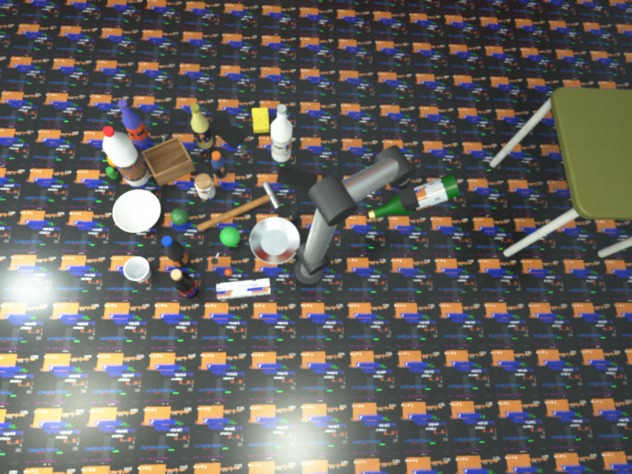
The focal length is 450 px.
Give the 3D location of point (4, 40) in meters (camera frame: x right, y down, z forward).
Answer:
(-1.278, -0.805, 1.826)

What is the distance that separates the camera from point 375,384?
1.505 m

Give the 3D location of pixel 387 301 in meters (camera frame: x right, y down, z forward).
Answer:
(0.257, 0.231, 1.600)

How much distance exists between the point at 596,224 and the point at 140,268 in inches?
68.97

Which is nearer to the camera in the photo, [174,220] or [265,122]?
[174,220]

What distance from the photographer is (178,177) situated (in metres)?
1.687

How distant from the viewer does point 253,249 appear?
1600 mm

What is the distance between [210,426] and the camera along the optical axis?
142.2cm

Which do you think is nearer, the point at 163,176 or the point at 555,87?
the point at 163,176

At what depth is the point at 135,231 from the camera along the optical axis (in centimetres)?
155.3

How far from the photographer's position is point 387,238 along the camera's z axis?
1678 mm

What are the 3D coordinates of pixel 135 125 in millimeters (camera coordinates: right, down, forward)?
(-647, -401, 1597)

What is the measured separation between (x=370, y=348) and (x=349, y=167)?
0.702 meters

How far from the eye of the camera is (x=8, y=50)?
181.2cm

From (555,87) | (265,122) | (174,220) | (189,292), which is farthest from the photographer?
(555,87)

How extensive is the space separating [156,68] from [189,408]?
4.393ft

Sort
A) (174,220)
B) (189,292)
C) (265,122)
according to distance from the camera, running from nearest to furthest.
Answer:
(189,292) → (174,220) → (265,122)

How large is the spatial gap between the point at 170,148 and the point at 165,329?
2.218 feet

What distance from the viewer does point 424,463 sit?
1.437 metres

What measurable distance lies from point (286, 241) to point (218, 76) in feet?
2.548

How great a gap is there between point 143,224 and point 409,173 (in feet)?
3.202

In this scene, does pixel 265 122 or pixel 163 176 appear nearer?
pixel 163 176

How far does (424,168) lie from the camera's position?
70.42 inches
